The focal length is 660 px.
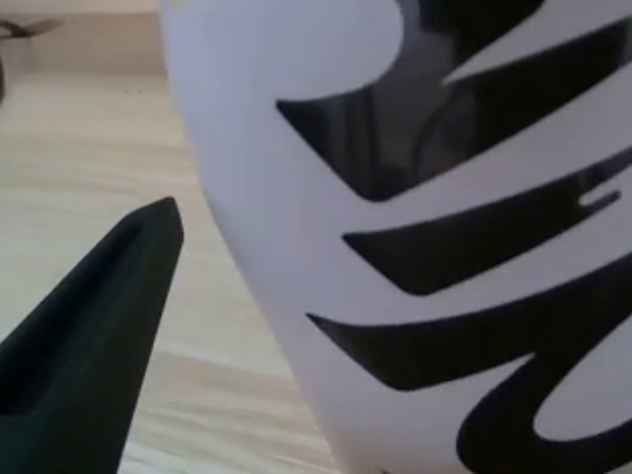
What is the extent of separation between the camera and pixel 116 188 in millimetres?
365

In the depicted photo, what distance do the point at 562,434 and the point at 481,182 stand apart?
0.104ft

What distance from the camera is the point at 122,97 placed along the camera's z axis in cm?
47.6

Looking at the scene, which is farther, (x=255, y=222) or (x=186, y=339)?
(x=186, y=339)

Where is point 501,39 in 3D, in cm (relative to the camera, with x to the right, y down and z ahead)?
(1.4, -1.5, 4.8)

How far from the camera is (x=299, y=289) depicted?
0.217 feet

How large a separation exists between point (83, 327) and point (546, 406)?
6.2 centimetres

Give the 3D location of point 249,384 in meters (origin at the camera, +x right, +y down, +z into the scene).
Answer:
(-0.021, 0.050, 0.227)

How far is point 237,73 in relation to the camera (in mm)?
58

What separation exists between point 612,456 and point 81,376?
64 mm

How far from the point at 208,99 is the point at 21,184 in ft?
1.207

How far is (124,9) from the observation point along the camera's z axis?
63.9 cm

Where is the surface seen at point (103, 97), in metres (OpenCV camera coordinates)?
(-0.145, -0.097, 0.483)

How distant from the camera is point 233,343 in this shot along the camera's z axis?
24.5 cm

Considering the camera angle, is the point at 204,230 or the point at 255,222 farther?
the point at 204,230

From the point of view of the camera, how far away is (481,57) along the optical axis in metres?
0.049

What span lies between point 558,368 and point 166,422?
18.1cm

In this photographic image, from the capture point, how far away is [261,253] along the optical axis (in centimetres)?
6.7

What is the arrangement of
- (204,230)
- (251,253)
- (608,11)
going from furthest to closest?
(204,230) → (251,253) → (608,11)

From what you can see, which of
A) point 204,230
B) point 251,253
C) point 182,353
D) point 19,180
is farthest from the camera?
point 19,180

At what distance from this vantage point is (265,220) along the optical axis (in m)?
0.064

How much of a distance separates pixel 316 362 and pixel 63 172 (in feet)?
1.171

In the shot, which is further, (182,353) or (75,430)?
(182,353)
